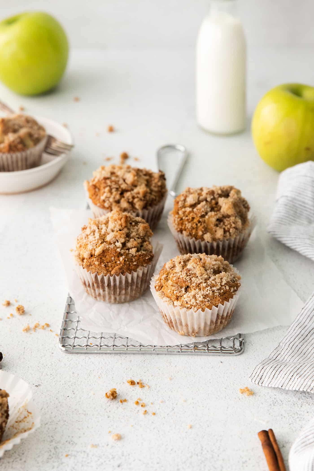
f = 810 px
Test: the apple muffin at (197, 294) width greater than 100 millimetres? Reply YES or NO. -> NO
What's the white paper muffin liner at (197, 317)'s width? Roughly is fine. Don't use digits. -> Sixty-five millimetres
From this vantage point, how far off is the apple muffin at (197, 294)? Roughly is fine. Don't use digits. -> Six hundred fifty-six millimetres
